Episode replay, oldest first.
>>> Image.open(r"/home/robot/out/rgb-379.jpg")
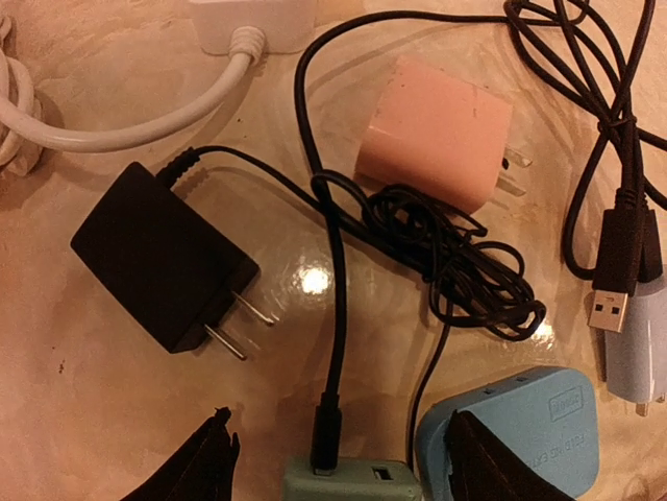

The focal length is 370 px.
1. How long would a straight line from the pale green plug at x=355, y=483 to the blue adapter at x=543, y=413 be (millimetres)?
64
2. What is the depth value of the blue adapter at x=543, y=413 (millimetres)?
98
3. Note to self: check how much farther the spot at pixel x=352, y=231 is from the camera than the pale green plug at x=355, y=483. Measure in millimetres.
25
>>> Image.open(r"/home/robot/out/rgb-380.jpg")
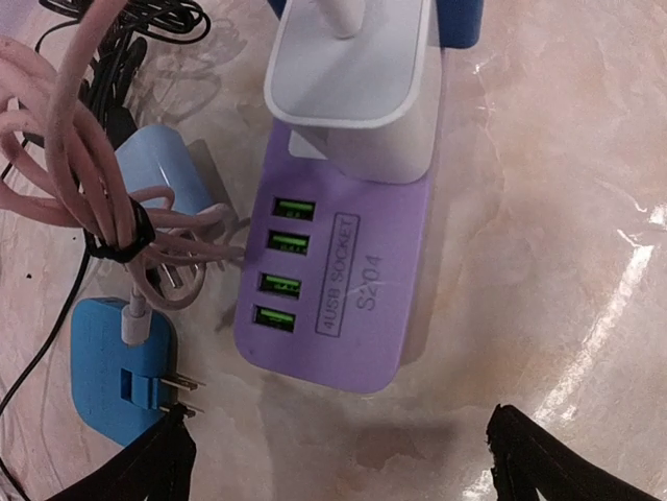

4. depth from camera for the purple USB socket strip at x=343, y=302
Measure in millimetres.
95
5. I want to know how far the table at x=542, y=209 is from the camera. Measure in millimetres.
112
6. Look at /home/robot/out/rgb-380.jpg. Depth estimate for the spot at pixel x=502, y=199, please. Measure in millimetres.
116
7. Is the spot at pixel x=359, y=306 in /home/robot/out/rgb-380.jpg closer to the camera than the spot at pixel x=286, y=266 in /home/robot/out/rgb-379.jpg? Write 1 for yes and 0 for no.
1
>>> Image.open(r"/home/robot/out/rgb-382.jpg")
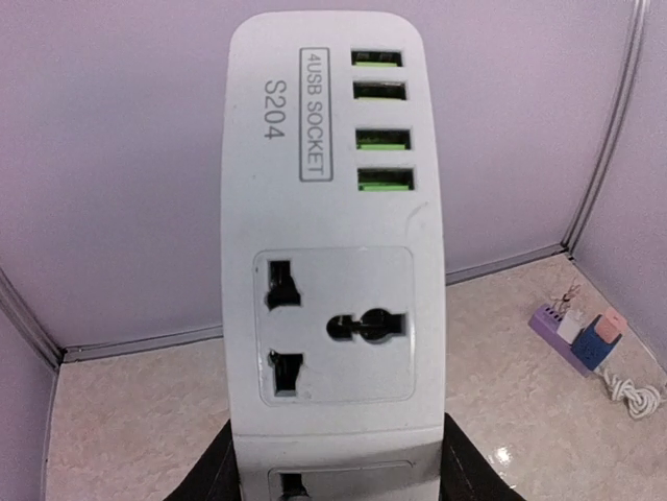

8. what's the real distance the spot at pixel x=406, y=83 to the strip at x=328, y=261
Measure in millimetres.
45
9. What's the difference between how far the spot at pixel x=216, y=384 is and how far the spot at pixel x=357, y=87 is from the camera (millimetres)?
455
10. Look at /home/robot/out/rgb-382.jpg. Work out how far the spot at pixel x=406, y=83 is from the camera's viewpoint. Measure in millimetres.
79
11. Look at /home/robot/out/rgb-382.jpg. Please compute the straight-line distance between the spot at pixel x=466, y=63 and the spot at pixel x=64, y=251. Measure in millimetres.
659
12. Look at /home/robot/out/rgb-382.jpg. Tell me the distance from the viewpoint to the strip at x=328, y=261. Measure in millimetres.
76
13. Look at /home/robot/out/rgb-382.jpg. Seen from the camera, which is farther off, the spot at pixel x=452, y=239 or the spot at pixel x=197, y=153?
spot at pixel x=452, y=239
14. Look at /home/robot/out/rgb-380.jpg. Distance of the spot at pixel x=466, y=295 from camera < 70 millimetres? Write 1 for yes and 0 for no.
0
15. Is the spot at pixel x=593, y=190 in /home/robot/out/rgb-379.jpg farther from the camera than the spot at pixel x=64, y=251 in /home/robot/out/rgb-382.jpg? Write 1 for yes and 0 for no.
0
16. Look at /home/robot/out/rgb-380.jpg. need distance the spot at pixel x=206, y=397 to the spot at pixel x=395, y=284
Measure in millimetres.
99
